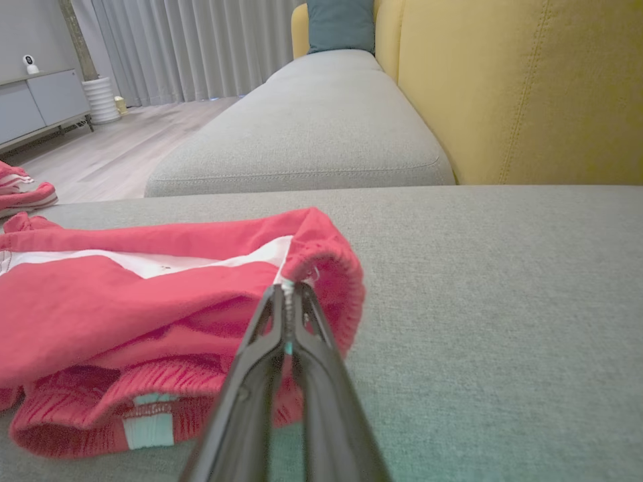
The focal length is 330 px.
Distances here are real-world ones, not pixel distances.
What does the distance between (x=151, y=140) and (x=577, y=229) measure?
2511 mm

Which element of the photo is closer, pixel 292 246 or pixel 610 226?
pixel 292 246

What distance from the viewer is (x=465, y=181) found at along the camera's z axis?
0.574m

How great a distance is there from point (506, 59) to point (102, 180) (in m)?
1.792

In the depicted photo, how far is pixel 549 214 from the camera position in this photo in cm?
29.4

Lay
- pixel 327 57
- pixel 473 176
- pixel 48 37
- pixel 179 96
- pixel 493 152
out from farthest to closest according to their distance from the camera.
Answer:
1. pixel 179 96
2. pixel 48 37
3. pixel 327 57
4. pixel 473 176
5. pixel 493 152

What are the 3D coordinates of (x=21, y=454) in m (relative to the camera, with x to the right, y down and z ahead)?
(-0.141, 0.100, 0.129)

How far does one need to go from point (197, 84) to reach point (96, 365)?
3.990 metres

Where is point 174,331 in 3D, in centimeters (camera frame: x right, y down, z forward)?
(-5.7, 3.5, 12.0)

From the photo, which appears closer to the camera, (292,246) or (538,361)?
(292,246)

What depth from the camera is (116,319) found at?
0.116 metres

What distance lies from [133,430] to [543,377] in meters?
0.188

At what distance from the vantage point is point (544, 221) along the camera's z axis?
28.2 cm

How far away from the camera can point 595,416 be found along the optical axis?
14.1cm

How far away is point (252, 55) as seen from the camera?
3.363m

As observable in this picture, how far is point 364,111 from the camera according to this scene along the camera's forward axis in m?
0.734

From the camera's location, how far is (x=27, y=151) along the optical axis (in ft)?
7.659

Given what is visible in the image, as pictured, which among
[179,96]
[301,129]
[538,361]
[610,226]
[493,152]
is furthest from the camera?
[179,96]

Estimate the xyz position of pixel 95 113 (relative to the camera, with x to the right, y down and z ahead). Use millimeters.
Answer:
(-2027, -1156, 2822)

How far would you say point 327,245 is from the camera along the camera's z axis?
0.106m

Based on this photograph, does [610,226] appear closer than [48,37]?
Yes

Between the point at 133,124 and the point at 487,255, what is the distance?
322.3 cm

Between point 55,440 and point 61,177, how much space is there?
2.138m
